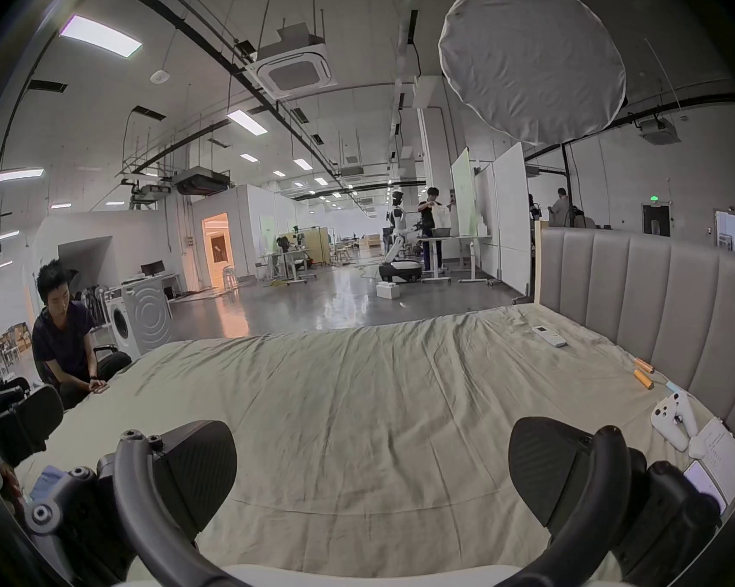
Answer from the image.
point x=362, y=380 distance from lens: 62.0 centimeters
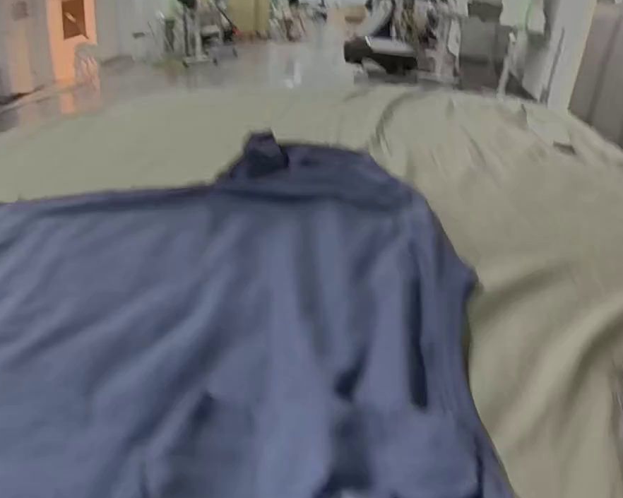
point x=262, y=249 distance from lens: 37.1 centimeters
